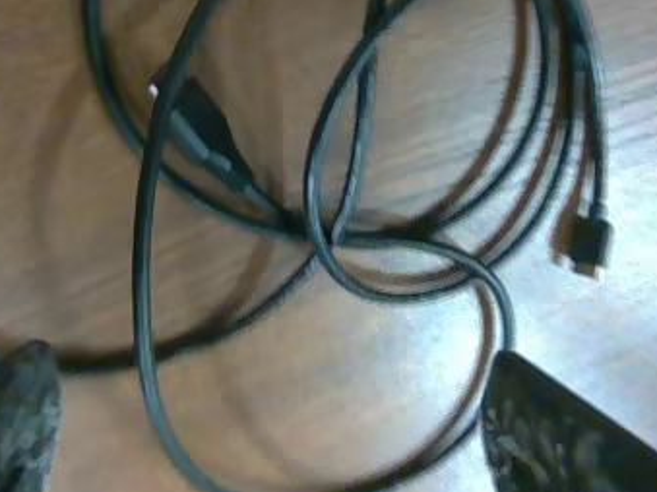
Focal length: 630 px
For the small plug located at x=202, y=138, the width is 0.018 meters.
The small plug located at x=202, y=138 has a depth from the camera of 0.227 meters.
